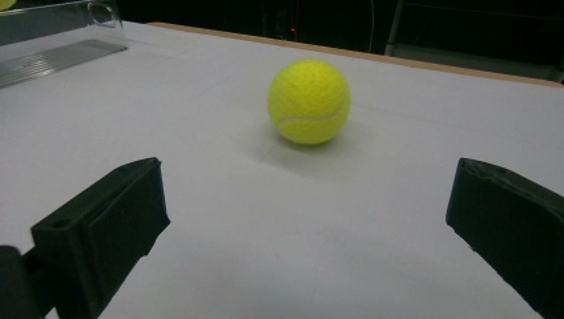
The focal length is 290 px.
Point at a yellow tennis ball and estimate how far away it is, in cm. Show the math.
Position in the image: (307, 92)
Opposite edges: (309, 60), (309, 144)
Size in pixels = 144 - 60 = 84 px
Real size ≈ 6.2 cm
Depth = focal length · real size / size in pixels = 290 · 6.2 / 84 = 21.4 cm
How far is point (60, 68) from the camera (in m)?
0.368
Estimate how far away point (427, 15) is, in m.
1.239
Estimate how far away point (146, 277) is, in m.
0.147
